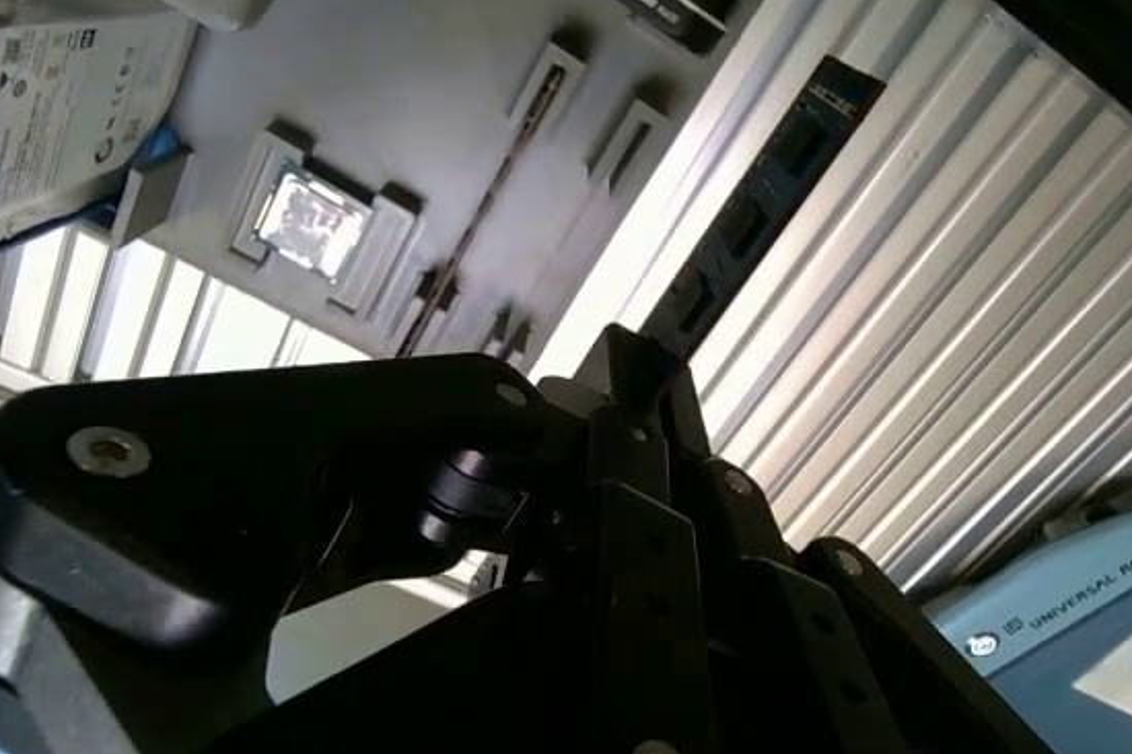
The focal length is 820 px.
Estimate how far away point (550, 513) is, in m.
0.109
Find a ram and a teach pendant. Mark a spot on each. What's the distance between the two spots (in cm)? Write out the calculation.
Ram: at (774, 184), depth: about 13.7 cm
Teach pendant: at (1104, 658), depth: about 41.6 cm
Offset in the image plane: about 28.2 cm
Depth offset = 41.6 - 13.7 = 27.9 cm
Total distance = sqrt(offset in the image plane^2 + depth offset^2) = sqrt(28.2^2 + 27.9^2) = 39.7 cm
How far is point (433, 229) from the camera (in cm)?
32.9
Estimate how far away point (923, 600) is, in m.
0.439
